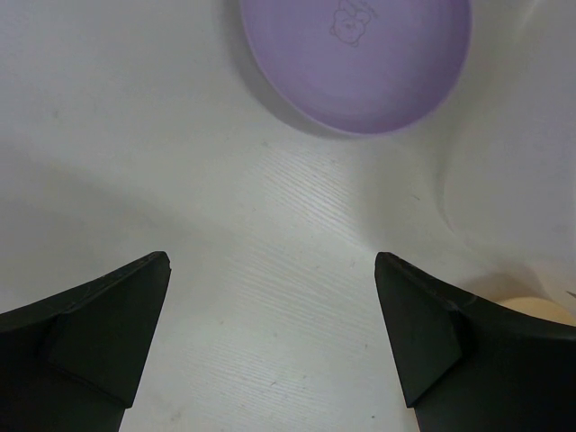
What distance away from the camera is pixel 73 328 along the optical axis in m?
0.081

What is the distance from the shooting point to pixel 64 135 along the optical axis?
253 mm

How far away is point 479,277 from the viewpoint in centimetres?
35.4

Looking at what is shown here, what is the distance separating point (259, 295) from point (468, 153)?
0.785 feet

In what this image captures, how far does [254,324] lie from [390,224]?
0.151 meters

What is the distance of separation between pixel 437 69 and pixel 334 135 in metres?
0.110

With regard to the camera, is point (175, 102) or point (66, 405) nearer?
point (66, 405)

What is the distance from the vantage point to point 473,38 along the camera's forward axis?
32.8cm

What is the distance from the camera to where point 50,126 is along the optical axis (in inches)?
9.87

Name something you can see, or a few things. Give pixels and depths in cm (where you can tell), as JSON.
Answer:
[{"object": "yellow-orange plate", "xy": [536, 310]}, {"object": "purple plate", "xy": [355, 58], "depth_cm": 29.8}]

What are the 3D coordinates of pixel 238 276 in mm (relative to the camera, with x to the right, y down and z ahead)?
(-44, 46, 294)

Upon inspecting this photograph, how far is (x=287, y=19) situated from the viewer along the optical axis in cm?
28.1

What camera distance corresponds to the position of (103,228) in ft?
0.869

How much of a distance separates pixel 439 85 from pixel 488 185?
114mm

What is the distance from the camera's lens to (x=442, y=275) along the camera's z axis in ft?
1.126

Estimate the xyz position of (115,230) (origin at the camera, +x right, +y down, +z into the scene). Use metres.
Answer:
(-0.133, 0.007, 0.267)

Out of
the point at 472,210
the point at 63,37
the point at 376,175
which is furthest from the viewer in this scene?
the point at 472,210

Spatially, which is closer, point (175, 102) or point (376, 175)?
point (175, 102)
